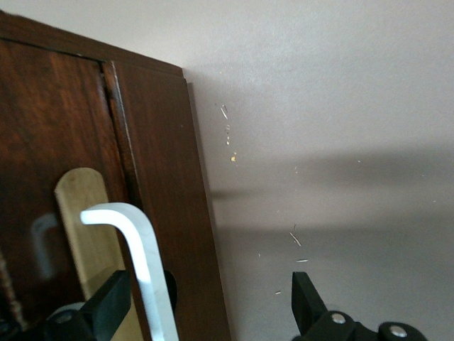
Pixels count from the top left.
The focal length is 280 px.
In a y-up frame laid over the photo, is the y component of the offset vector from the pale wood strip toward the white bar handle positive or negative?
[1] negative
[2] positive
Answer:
1
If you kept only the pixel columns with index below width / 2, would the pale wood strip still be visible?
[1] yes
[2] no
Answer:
1
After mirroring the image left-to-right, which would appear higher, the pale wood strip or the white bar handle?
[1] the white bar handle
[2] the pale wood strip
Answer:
2
